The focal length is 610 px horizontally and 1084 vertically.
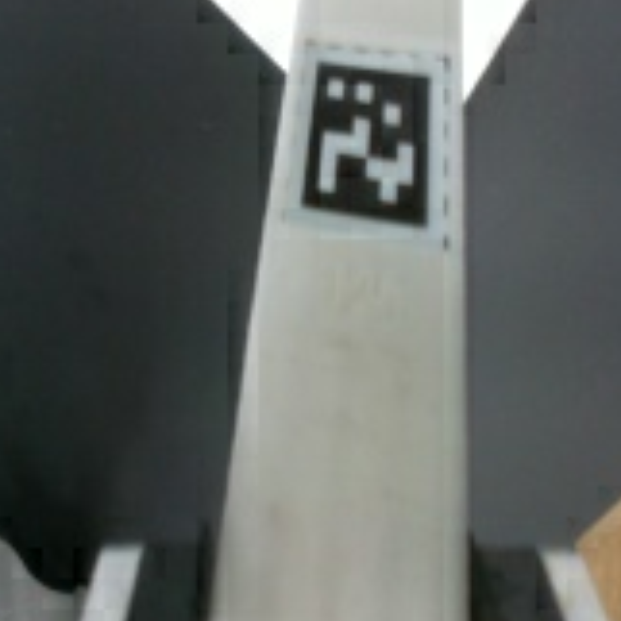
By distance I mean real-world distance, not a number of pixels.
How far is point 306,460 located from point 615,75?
180 millimetres

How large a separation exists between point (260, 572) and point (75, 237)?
220mm

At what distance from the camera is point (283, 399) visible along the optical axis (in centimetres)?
8.6

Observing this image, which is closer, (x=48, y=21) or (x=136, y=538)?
(x=48, y=21)

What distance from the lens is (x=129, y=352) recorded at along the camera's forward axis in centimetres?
30.4

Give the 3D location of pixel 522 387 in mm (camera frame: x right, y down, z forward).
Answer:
(99, 20, 289)

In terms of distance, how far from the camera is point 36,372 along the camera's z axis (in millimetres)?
317

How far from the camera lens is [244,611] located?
3.07 inches

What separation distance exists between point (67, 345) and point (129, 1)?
12.6 centimetres

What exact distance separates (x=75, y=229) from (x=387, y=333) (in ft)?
0.710

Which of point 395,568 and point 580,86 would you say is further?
point 580,86

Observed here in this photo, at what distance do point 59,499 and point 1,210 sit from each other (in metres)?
0.133

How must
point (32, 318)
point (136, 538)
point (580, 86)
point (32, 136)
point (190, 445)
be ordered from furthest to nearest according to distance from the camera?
1. point (136, 538)
2. point (190, 445)
3. point (32, 318)
4. point (32, 136)
5. point (580, 86)

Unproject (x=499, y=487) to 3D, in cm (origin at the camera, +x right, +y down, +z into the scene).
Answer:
(9.8, 5.2, 32.4)

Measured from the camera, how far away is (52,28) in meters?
0.227

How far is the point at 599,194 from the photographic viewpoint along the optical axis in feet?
0.783

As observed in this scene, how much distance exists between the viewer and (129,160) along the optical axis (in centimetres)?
25.1

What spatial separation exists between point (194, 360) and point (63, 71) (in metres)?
0.102

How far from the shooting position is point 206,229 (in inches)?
10.38

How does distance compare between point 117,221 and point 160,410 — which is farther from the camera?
point 160,410

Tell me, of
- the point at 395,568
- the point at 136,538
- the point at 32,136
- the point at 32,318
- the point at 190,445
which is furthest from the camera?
the point at 136,538

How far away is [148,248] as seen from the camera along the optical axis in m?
0.272

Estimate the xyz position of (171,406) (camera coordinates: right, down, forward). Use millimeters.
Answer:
(-73, 28, 320)
